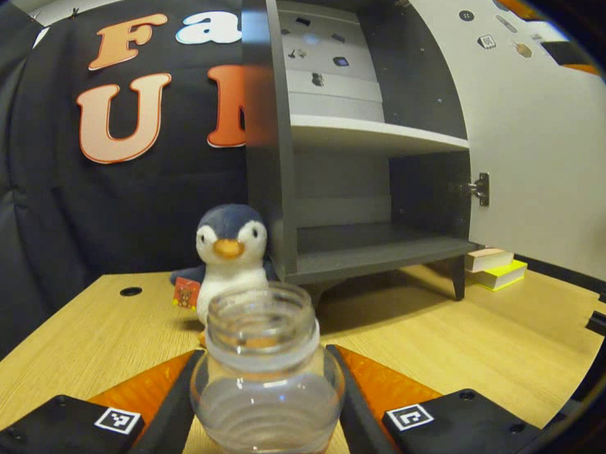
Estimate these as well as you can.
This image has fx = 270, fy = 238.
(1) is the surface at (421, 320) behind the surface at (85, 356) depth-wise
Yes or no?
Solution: Yes
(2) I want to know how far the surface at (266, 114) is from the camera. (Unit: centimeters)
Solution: 31.8 cm
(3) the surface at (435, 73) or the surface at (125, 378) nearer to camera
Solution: The surface at (125, 378)
